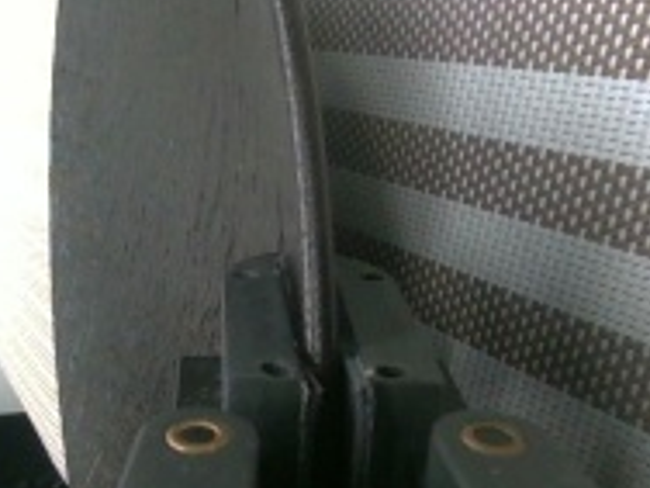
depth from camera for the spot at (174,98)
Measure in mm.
159 mm
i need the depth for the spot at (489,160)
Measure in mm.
130 mm
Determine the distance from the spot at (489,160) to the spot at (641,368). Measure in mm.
41 mm
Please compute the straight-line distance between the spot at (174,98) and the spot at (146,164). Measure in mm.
25 mm
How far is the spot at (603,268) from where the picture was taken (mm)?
114 mm
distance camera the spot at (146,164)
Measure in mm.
178 mm
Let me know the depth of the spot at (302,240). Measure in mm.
88 mm
